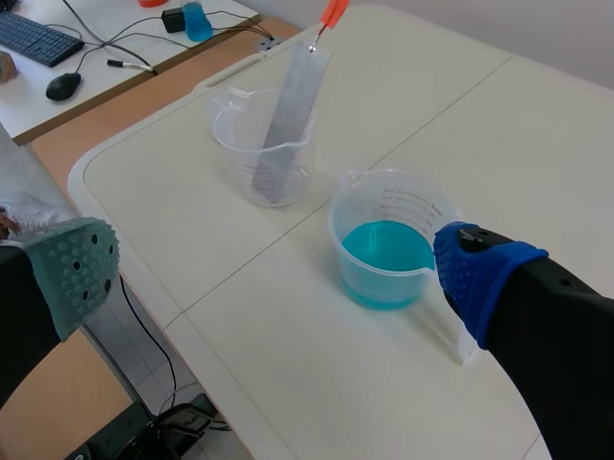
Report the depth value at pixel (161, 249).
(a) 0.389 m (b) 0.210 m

a

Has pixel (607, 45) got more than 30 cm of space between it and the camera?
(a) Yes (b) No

a

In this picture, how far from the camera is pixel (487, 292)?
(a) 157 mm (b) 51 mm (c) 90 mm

c

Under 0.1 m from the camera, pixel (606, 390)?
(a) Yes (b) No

a

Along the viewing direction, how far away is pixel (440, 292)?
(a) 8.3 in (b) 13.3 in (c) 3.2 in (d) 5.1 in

b

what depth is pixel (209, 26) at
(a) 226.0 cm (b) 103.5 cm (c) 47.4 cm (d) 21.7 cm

b

